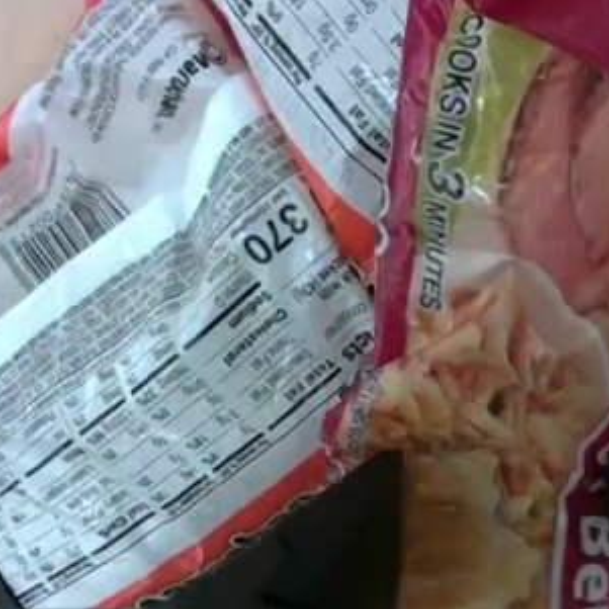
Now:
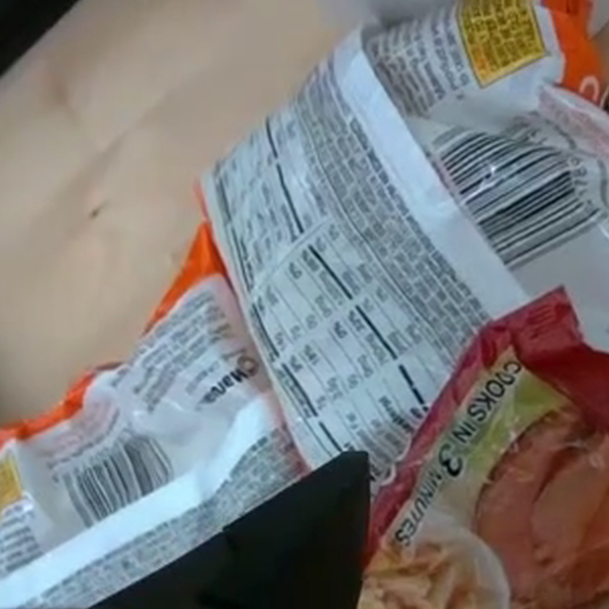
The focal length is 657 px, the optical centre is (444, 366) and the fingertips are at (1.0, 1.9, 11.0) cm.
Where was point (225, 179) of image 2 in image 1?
out of view
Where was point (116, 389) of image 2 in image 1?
[47, 112]
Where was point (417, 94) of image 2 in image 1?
out of view
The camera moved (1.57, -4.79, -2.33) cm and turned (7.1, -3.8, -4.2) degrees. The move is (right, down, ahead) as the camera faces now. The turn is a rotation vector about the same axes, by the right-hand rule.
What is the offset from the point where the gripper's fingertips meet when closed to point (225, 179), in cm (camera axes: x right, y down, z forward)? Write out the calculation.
In image 1: out of view, so can't triangulate
Estimated depth ≈ 16.2 cm
Right of the camera = (x − centre x) × depth ÷ focal length = (225 − 444) × 16.2 ÷ 657 = -5.4 cm
Down from the camera = (y − centre y) × depth ÷ focal length = (179 − 366) × 16.2 ÷ 657 = -4.6 cm
Offset = (right, down, depth) − fingertips = (-5.4, -4.6, 16.2) − (1.0, 1.9, 11.0) = (-6.4, -6.5, 5.2) cm
Between the fingers? no
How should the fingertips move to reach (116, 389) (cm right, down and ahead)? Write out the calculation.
In image 1: (47, 112)
Lens distortion: small
Corrected for the turn = (47, 112) rotated by (-7.1, 3.8, 4.2) degrees = (134, 184)
Parallax in y = 184 − 389 = -205 px
Pixels from centre = 184 − 366 = -182 px
Depth = (focal length × move down − pixels from centre × move ahead) ÷ parallax = (657 × (-4.79) − (-182) × (-2.33)) ÷ (-205) = (-3147.03 − 424.06) ÷ (-205) = -3571.09 ÷ (-205) = 17.4 cm
Right of the camera = (x − centre x) × depth ÷ focal length = (116 − 444) × 17.4 ÷ 657 = -8.7 cm
Down from the camera = (y − centre y) × depth ÷ focal length = (389 − 366) × 17.4 ÷ 657 = 0.6 cm
Offset = (right, down, depth) − fingertips = (-8.7, 0.6, 17.4) − (1.0, 1.9, 11.0) = (-9.7, -1.3, 6.4) cm
Between the fingers? no
